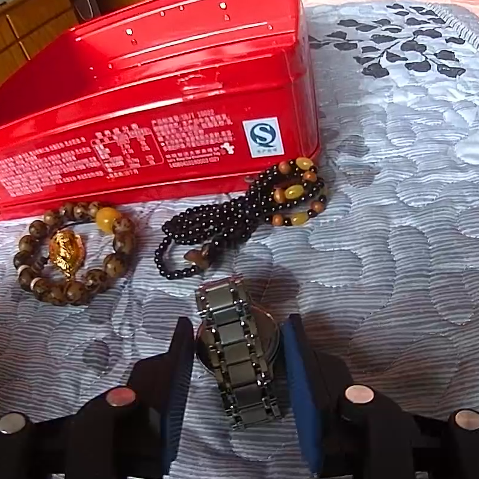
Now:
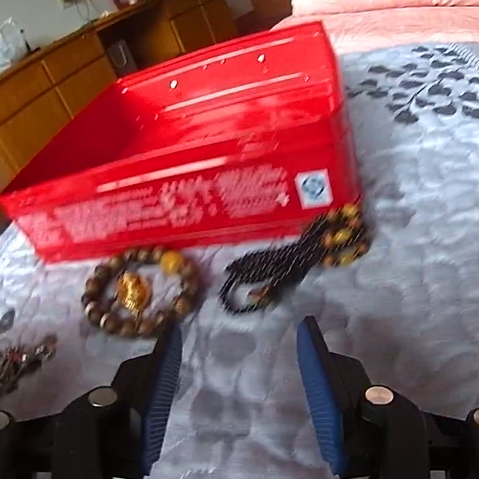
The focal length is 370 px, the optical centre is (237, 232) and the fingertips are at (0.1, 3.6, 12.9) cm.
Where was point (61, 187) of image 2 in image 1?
out of view
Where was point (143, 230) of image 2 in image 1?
[78, 183]
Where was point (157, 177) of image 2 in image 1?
[92, 123]
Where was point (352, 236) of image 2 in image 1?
[306, 192]
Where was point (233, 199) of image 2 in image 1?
[173, 147]
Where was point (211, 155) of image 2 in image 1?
[150, 99]
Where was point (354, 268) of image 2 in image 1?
[308, 229]
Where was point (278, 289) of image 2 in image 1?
[220, 250]
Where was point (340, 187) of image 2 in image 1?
[294, 136]
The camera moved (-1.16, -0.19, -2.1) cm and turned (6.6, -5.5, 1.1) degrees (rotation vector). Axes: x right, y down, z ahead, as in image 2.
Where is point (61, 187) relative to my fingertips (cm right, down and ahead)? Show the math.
Same point in image 1: out of view, so can't triangulate
Depth by eye ≈ 20.6 cm
Right of the camera ≈ -10.7 cm
Down from the camera ≈ -2.7 cm
From the fingertips = (right, down, depth) - fingertips = (-10.7, -2.7, 20.6) - (0.1, 3.6, 12.9) = (-10.8, -6.3, 7.7) cm
Is that point where the fingertips would close? no
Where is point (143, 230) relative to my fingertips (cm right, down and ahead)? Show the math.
Same point in image 1: (78, 183)
Lens distortion: too large to triangulate
Depth by eye ≈ 22.0 cm
Right of the camera = (x - centre x) · depth / focal length = (143 - 237) · 22.0 / 370 = -5.6 cm
Down from the camera = (y - centre y) · depth / focal length = (230 - 232) · 22.0 / 370 = -0.1 cm
From the fingertips = (right, down, depth) - fingertips = (-5.6, -0.1, 22.0) - (0.1, 3.6, 12.9) = (-5.7, -3.7, 9.1) cm
Is that point where the fingertips would close? no
